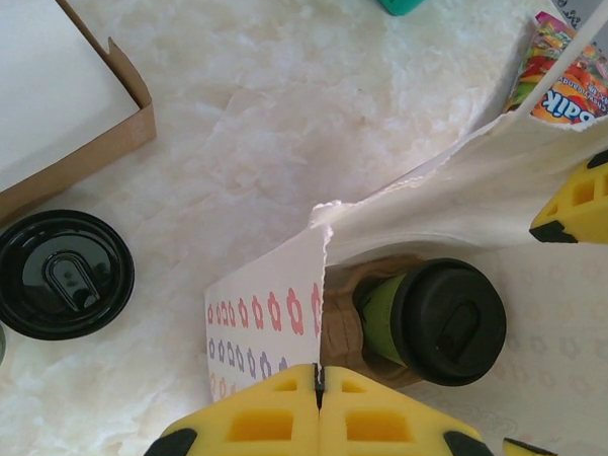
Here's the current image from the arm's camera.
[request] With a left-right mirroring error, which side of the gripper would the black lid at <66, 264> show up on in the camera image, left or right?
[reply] right
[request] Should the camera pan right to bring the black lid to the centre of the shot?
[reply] no
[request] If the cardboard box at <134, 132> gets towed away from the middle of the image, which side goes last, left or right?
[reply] right
